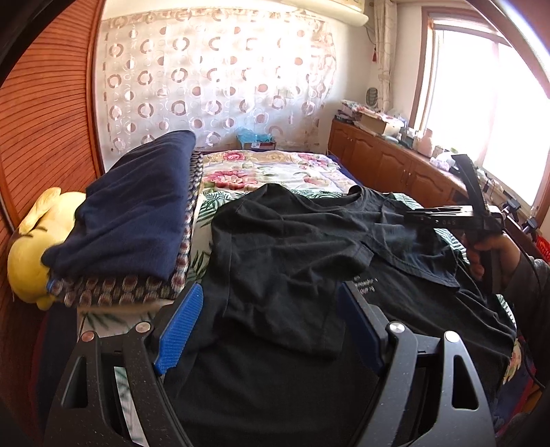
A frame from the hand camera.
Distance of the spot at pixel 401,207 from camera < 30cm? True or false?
false
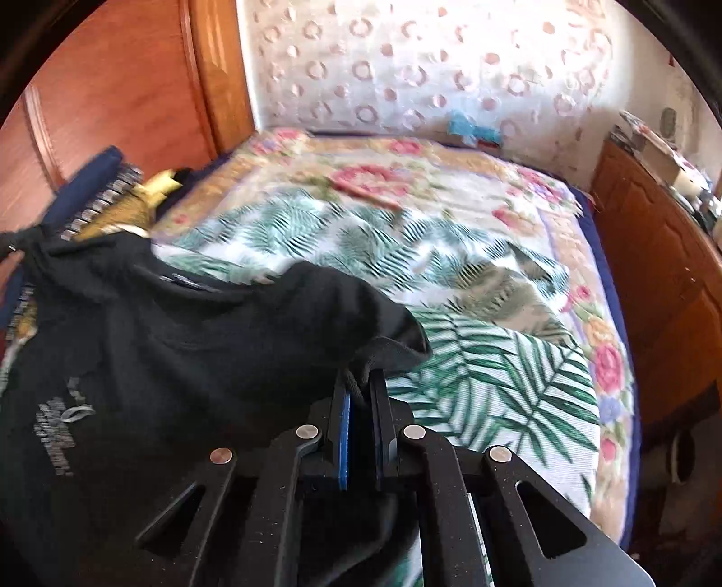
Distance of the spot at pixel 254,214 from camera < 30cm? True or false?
false
